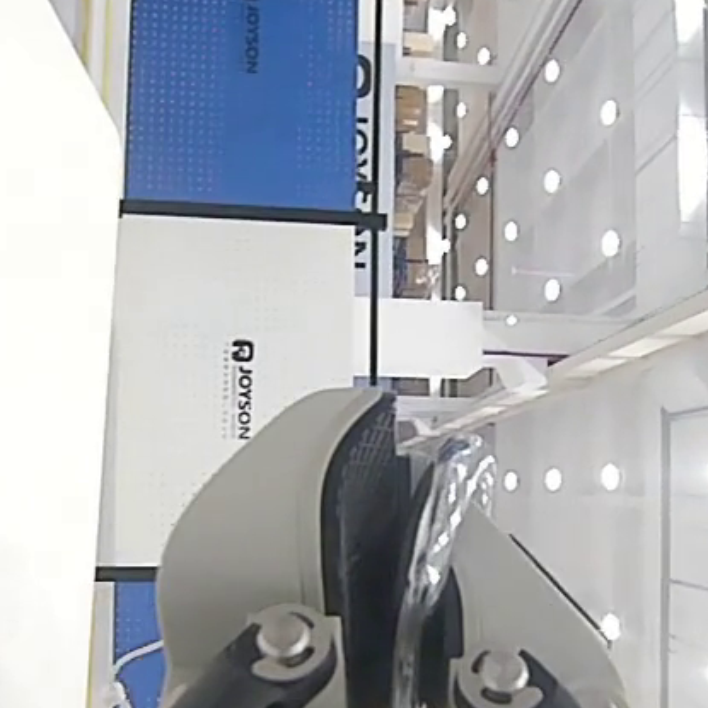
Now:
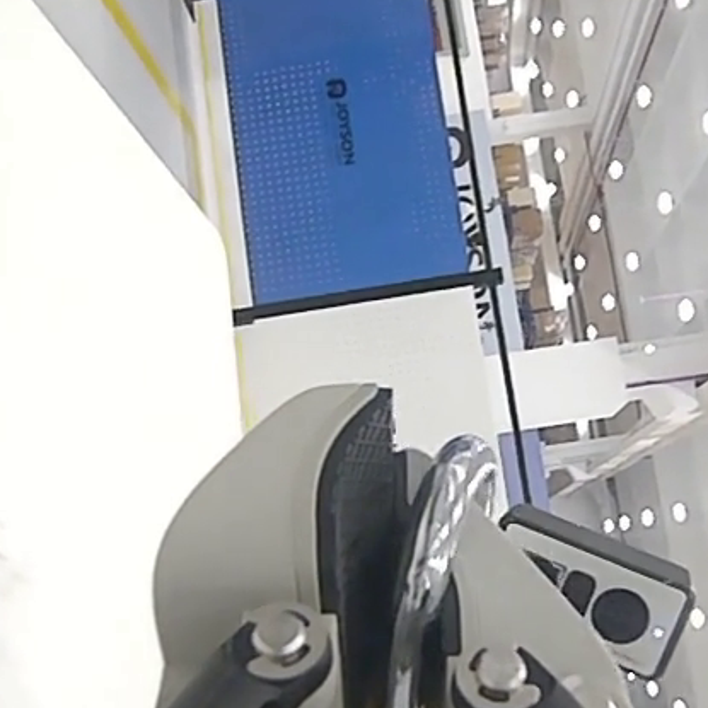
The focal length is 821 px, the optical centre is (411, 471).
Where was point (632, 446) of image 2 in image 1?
[478, 410]
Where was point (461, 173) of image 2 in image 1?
[362, 104]
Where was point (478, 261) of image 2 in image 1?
[364, 201]
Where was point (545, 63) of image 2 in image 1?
[463, 13]
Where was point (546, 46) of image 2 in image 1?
out of view
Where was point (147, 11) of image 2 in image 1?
out of view
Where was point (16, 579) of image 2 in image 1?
out of view
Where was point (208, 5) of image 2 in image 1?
out of view
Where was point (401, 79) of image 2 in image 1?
out of view
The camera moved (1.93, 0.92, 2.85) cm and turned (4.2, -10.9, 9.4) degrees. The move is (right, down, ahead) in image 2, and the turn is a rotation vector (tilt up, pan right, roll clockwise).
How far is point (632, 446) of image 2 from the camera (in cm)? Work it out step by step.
Same point in image 1: (478, 410)
Lens distortion: small
Without the rotation = (478, 410) rotated by (-4.2, 10.9, -9.4) degrees = (632, 446)
Disparity in x = 632 - 632 = 0 px, too small to triangulate
Depth ≈ 799.9 cm
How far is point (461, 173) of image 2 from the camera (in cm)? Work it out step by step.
Same point in image 1: (362, 104)
Lens distortion: small
Without the rotation = (362, 104) rotated by (-4.2, 10.9, -9.4) degrees = (464, 174)
Disparity in x = 464 - 461 = 3 px, too small to triangulate
Depth ≈ 349.1 cm
